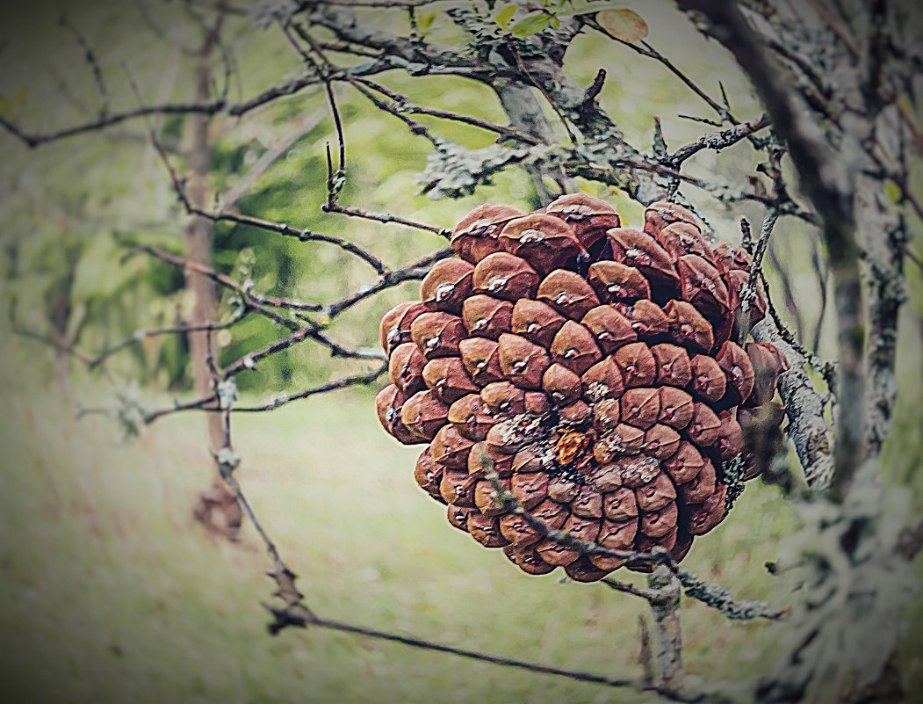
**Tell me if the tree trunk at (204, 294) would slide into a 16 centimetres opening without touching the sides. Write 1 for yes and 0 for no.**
1

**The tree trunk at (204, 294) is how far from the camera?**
125.9 inches

